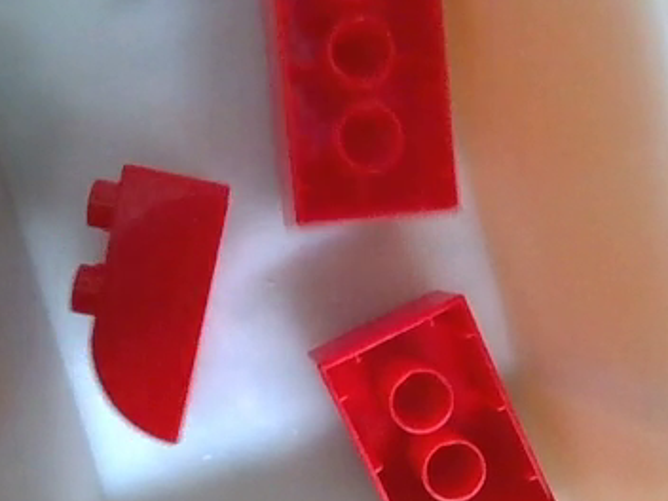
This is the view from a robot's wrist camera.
Query: Is the surface at (x=319, y=162) at a shallower depth than the surface at (x=473, y=287)? Answer yes or no.
Result: Yes
Query: Is the surface at (x=259, y=291) at a shallower depth than the surface at (x=378, y=177)? Answer yes or no.
Result: No
Query: the depth at the surface at (x=570, y=414)?
Result: 14.8 centimetres
